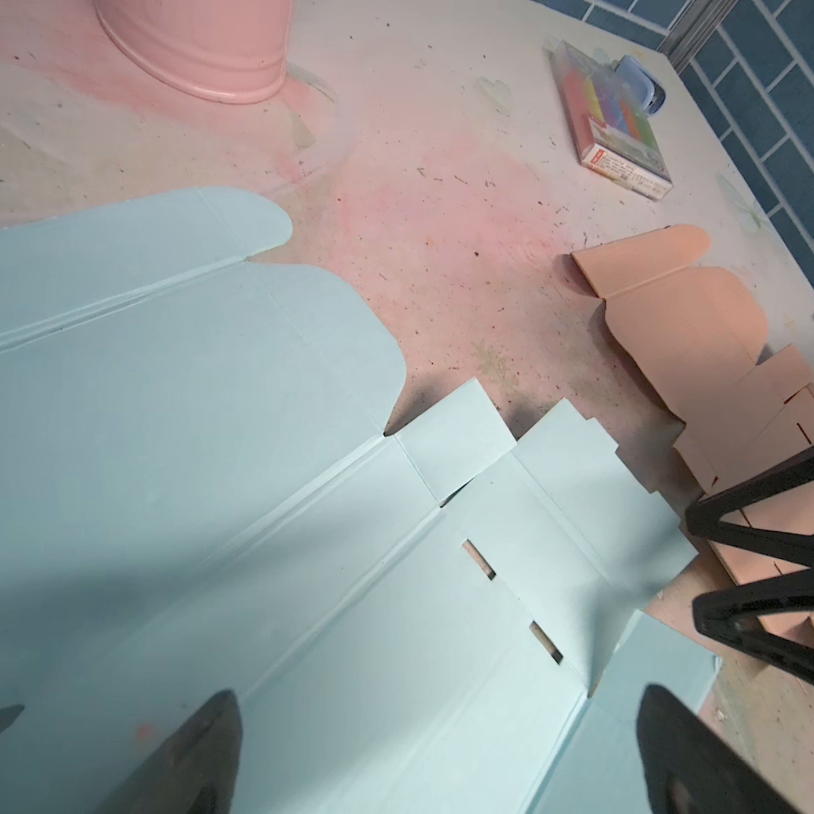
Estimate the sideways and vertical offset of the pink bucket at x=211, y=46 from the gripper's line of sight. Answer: left by 10.6cm and up by 15.1cm
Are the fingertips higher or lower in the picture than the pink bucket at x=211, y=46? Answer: lower
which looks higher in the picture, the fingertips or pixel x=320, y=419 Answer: pixel x=320, y=419
